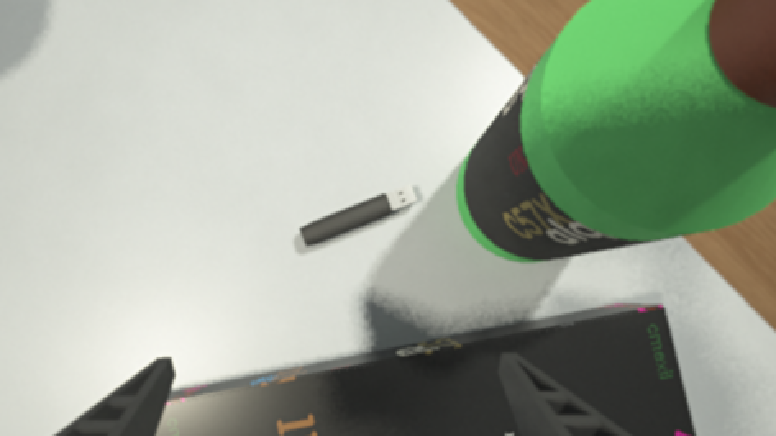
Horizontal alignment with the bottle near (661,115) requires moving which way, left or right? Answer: The bottle near (661,115)? right.
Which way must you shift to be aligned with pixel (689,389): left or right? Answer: Right.
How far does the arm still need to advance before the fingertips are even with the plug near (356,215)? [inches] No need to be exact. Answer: It's 4 inches.
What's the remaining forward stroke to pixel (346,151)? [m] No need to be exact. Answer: 0.13 meters along the approach axis.
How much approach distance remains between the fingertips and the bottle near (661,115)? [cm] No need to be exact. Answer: Approx. 1 centimeter.
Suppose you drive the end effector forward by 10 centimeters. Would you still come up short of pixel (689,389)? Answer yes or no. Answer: No.
